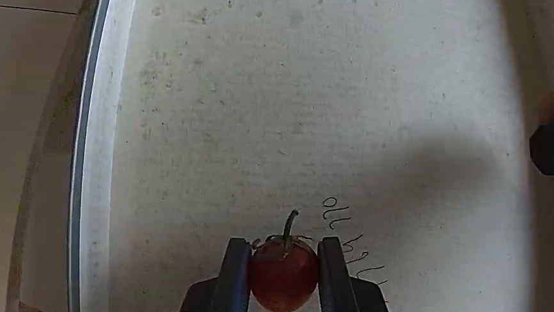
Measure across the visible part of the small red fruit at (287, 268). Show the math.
True size ≈ 2.1 cm
Endpoints: (264, 242), (311, 294)
Apparent size = sqrt((311 - 264)^2 + (294 - 242)^2) = 70 px
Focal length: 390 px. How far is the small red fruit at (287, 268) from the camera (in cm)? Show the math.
Distance from the camera = focal length * true size / apparent size = 390 * 2.1 / 70 = 11.7 cm
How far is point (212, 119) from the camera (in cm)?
14.8
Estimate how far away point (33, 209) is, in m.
0.136
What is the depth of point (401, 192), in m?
0.149
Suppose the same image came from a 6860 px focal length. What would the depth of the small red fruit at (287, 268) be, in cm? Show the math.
Distance from the camera = focal length * true size / apparent size = 6860 * 2.1 / 70 = 205.8 cm
